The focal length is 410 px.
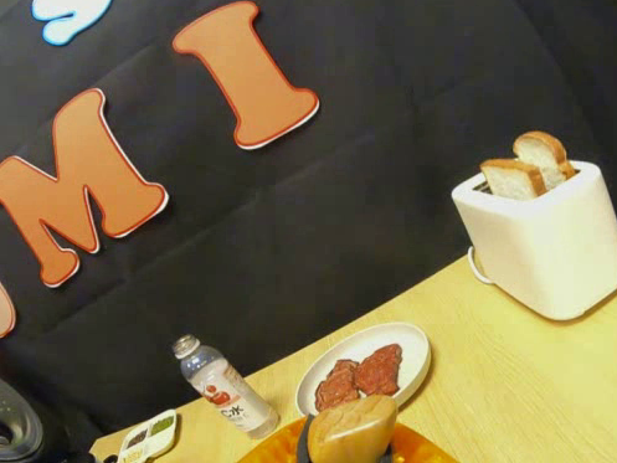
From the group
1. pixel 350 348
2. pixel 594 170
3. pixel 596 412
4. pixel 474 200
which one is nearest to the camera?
pixel 596 412

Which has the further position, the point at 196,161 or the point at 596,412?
the point at 196,161

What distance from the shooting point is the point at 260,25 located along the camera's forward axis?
63.2 cm

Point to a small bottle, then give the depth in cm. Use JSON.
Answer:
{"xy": [224, 386], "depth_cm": 47.9}

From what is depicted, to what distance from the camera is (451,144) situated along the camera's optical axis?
0.680m

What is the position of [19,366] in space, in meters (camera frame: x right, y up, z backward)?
(-0.760, -0.383, -0.760)

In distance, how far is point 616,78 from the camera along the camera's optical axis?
19.80 inches

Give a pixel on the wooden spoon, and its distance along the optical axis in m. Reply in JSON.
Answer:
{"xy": [349, 452], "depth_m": 0.091}

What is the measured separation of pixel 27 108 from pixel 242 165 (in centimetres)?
50.7

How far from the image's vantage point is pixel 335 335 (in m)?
0.693

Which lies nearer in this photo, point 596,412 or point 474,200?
point 596,412

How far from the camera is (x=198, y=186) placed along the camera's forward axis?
27.20 inches

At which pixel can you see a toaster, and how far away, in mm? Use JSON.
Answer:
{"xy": [544, 235], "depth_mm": 331}

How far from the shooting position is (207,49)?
2.097 ft

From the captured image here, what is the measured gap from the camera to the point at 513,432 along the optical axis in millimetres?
280

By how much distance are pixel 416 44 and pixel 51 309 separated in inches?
38.15

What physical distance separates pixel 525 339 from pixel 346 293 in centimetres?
39.1

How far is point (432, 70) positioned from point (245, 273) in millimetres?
554

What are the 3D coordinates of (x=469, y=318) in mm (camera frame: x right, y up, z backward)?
(223, -137, -502)

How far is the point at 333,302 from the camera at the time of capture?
2.432ft
